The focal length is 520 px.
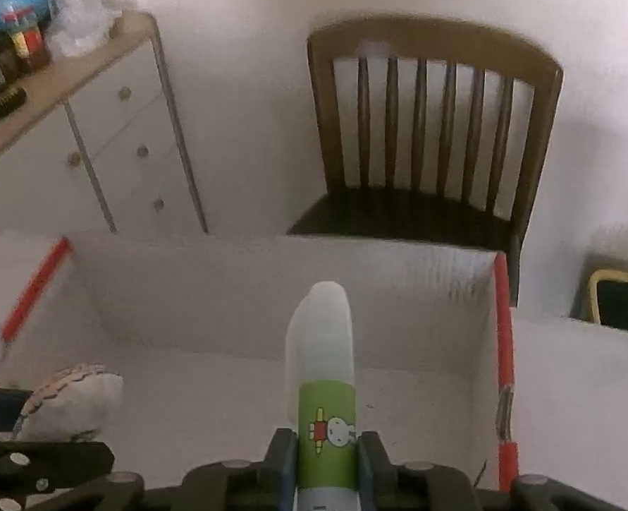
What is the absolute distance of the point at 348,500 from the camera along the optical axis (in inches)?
4.46

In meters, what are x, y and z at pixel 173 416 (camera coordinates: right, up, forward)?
(-0.095, -0.105, 0.329)

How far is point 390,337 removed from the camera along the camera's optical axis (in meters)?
0.323

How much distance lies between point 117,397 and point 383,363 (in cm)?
20.1

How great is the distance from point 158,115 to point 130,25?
0.678 ft

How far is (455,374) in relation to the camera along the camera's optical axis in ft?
1.091

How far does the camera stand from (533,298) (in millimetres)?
1178

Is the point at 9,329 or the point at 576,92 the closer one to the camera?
the point at 9,329

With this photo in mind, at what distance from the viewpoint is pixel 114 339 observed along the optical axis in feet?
1.244

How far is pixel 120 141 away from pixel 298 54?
375 millimetres

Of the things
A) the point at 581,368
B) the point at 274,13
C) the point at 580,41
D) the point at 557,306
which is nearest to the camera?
the point at 581,368

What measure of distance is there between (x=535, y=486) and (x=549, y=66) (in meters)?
0.816

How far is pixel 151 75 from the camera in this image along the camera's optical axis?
3.286 ft

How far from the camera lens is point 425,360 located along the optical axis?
1.087 feet

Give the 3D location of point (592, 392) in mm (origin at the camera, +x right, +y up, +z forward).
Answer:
(189, -89, 311)

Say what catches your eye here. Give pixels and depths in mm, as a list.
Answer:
- tube-like container (325, 401): 135 mm

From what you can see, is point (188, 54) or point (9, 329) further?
point (188, 54)

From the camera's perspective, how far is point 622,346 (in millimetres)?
336
